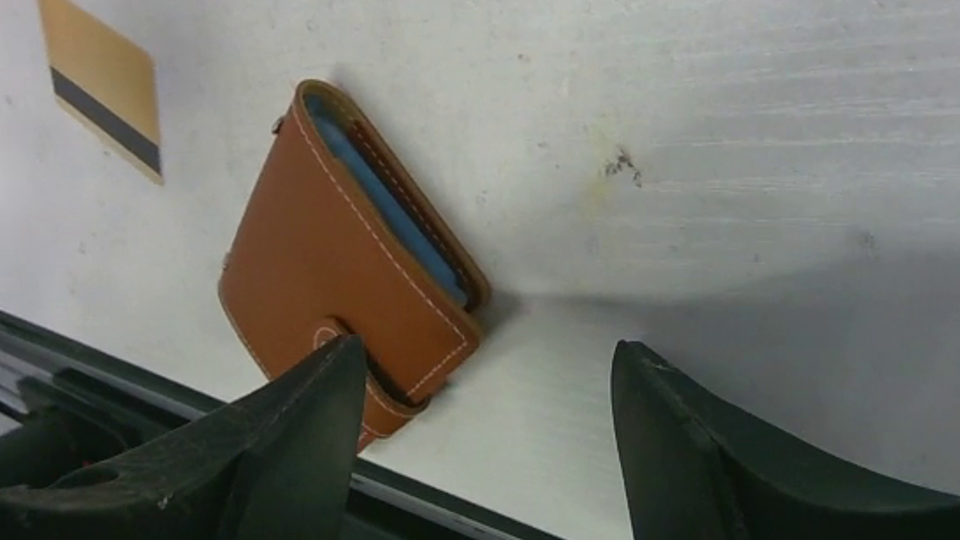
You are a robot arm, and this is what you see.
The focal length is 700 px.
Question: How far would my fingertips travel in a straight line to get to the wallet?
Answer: Approximately 5.3 cm.

